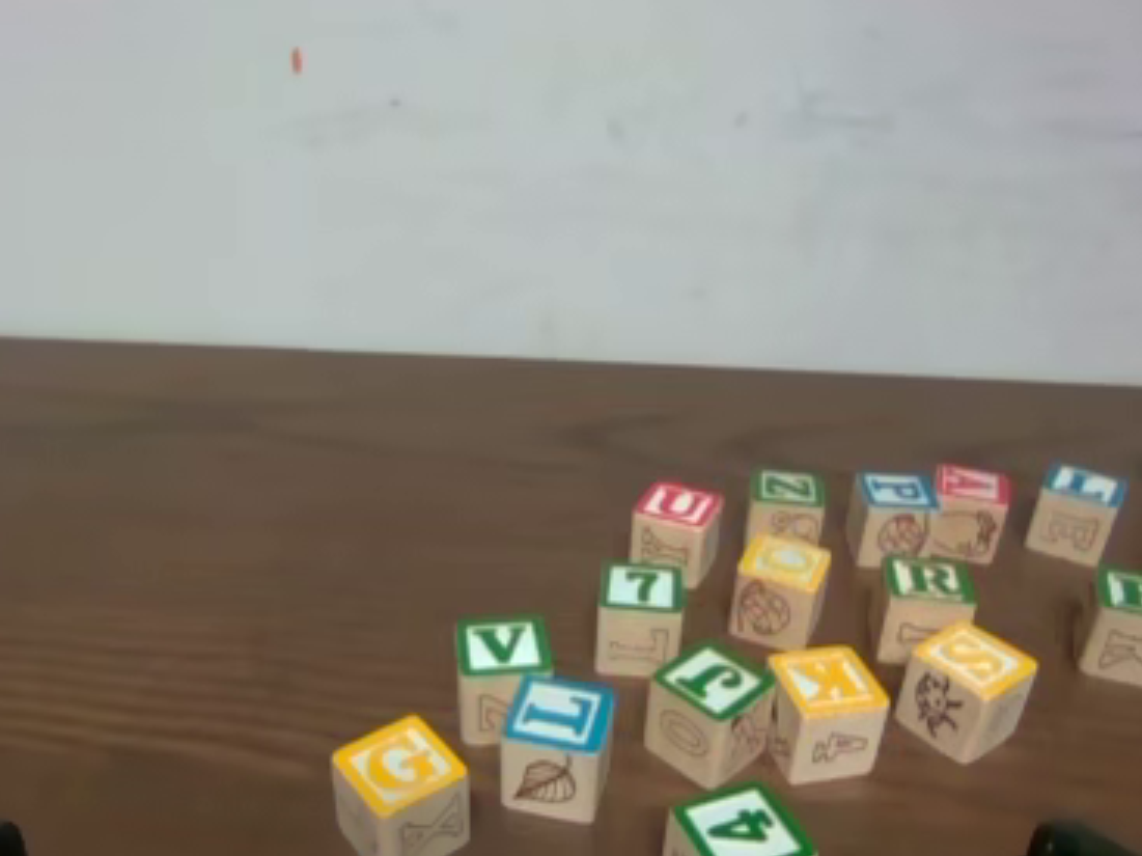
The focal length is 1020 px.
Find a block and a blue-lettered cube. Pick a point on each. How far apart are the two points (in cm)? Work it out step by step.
Block: pixel (399, 773), depth ≈ 28.9 cm
Blue-lettered cube: pixel (558, 720), depth ≈ 30.7 cm
Gap in the image plane ≈ 4.7 cm
Depth gap = 30.7 − 28.9 = 1.8 cm
Total distance = √(gap in the image plane² + depth gap²) = √(4.7² + 1.8²) = 5.0 cm
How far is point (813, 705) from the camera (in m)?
0.315
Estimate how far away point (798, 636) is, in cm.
37.5
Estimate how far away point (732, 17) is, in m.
0.518
